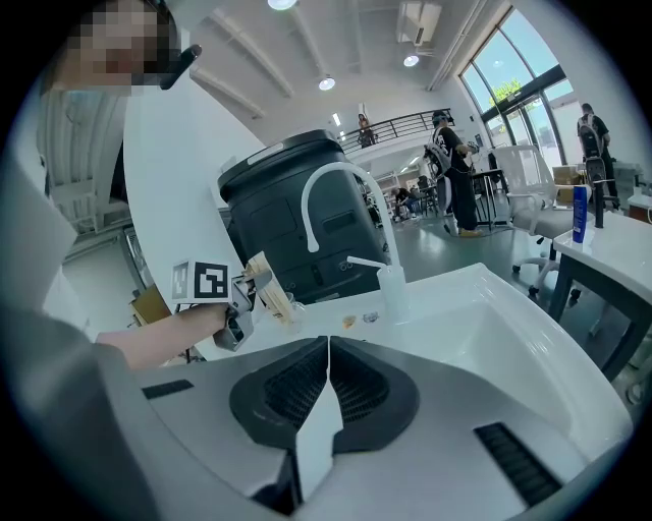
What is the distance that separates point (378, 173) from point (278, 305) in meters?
5.296

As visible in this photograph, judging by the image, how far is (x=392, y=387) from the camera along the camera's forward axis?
0.049 m

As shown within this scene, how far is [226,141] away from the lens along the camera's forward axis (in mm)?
1590

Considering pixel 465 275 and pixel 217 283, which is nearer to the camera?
pixel 217 283

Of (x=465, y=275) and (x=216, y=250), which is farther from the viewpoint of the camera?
(x=216, y=250)

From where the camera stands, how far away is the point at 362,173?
24.7 centimetres

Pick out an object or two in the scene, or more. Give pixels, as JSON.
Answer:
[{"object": "clear cup", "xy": [296, 306]}, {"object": "blue bottle", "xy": [580, 215]}]

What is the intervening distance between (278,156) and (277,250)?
12.97 inches

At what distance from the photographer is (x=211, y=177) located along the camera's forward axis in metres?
1.338

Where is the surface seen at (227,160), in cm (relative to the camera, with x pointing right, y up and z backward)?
(-133.4, 134.4, -158.7)

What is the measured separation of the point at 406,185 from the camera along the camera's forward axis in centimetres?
423.6

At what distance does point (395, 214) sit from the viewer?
4.088 metres

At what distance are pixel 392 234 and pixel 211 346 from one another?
1.989 ft

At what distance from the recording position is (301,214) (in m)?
0.519

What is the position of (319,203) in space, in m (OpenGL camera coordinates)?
(-0.033, 0.206, -0.514)

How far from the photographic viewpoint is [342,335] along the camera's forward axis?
341 millimetres

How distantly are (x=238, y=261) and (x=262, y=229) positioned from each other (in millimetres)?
147

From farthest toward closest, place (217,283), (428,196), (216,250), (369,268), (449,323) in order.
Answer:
(428,196), (369,268), (216,250), (449,323), (217,283)
